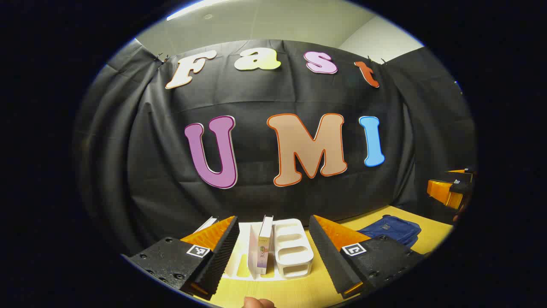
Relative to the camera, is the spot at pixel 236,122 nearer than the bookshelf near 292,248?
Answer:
No.
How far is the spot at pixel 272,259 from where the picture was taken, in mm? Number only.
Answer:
353
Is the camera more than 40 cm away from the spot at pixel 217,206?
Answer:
Yes.
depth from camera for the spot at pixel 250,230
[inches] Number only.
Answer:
16.6
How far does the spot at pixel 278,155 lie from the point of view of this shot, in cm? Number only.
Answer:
54.2
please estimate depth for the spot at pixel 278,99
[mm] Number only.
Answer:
556
